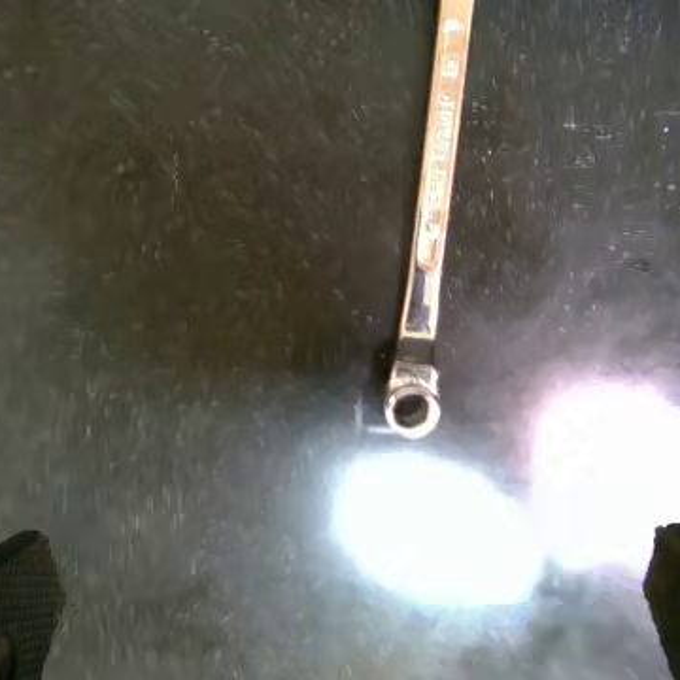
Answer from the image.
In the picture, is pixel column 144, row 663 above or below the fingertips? Below
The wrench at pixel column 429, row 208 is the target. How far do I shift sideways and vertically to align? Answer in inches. Right: 0.9 in / up: 0.8 in
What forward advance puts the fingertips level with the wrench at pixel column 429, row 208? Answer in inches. 5.7 in
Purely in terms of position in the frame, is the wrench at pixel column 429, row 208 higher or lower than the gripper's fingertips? Higher
